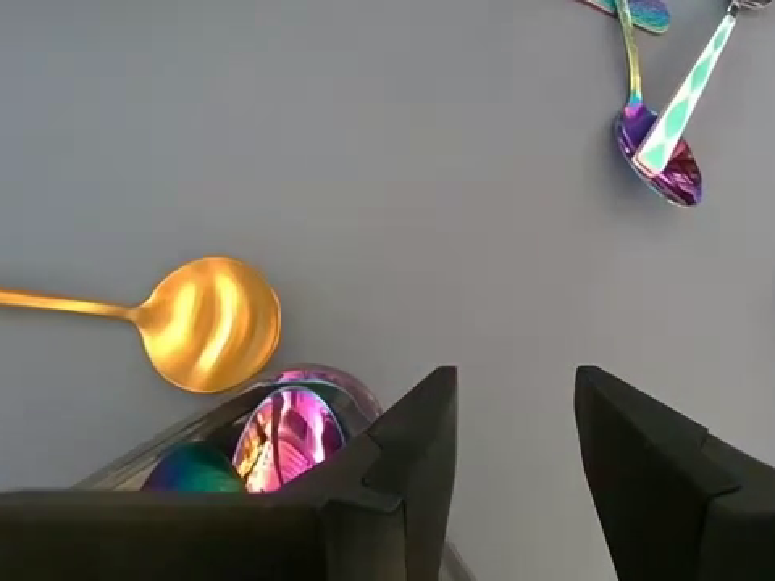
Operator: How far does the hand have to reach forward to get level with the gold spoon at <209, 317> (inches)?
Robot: Around 2.9 inches.
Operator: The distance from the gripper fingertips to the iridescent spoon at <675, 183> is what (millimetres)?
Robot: Around 192 millimetres.
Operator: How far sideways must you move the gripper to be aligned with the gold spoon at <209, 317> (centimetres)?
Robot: 10.2 centimetres left.
